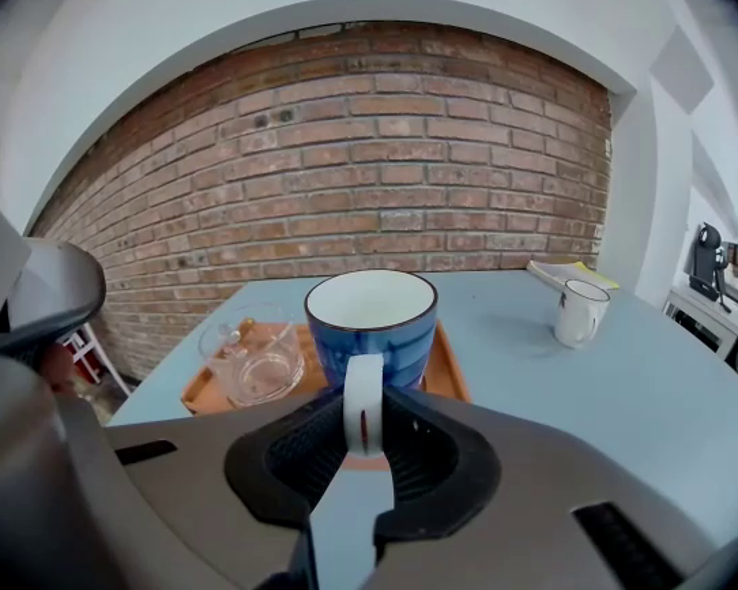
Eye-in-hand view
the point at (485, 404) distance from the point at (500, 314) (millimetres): 214
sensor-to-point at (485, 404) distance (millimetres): 205
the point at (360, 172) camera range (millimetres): 450
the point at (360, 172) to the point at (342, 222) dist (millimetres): 133
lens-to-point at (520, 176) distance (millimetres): 433
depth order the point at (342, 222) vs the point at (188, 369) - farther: point at (342, 222)
